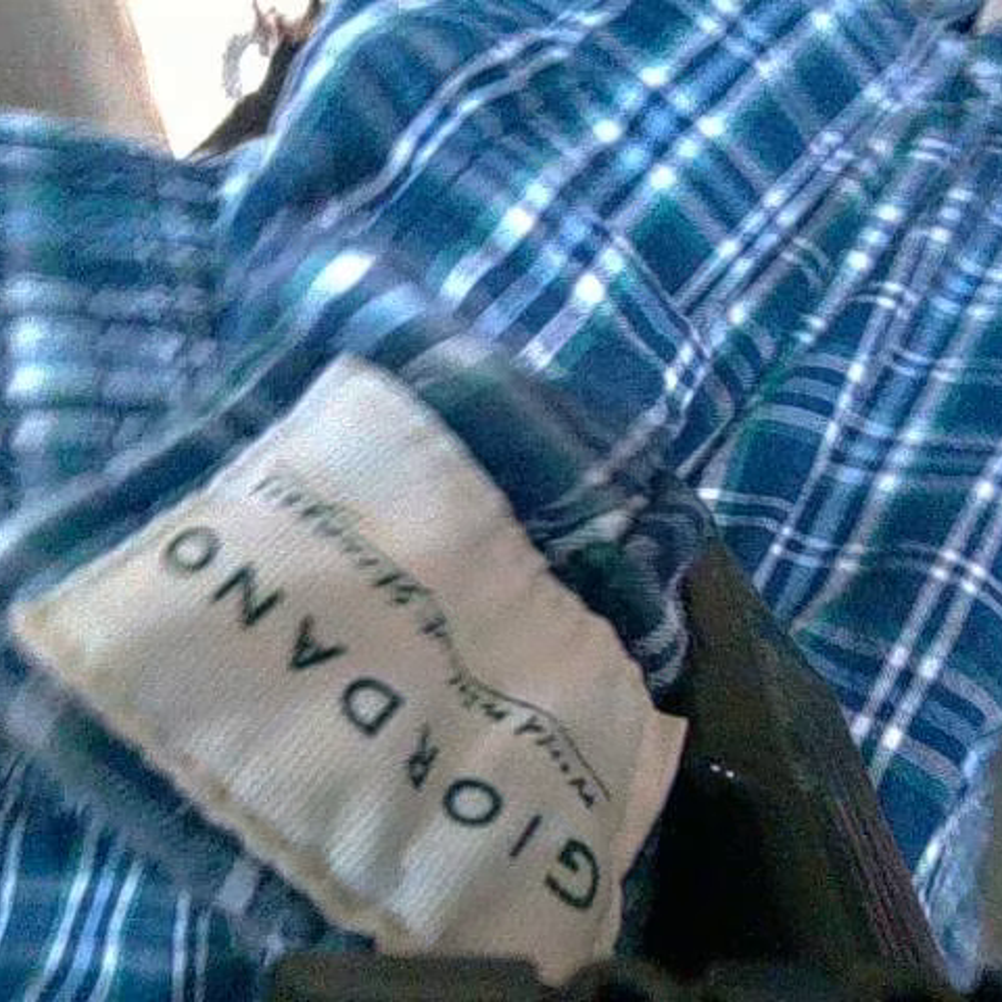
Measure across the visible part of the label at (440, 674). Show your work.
Actual size ≈ 2.9 cm
Edge pixels: (239, 838), (558, 580)
Apparent size = √((558 − 239)² + (838 − 580)²) = 410 px
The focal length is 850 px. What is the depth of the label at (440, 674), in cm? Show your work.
Depth = focal length × actual size ÷ apparent size = 850 × 2.9 ÷ 410 = 6.0 cm
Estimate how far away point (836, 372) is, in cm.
10.9
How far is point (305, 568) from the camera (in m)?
0.060
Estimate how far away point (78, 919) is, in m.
0.072
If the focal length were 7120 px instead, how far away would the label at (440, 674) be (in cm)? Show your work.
Depth = focal length × actual size ÷ apparent size = 7120 × 2.9 ÷ 410 = 50.4 cm
